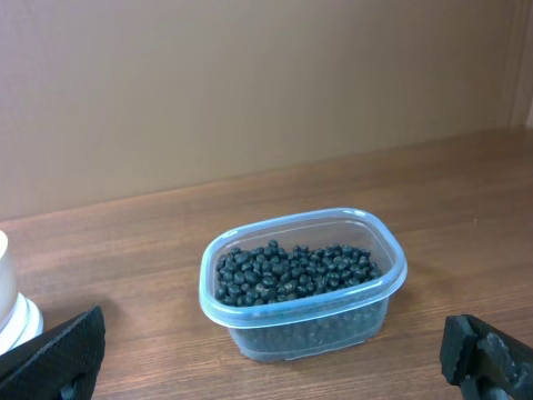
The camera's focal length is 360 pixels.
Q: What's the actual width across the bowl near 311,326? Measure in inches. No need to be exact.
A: 6
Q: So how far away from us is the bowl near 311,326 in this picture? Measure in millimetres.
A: 260
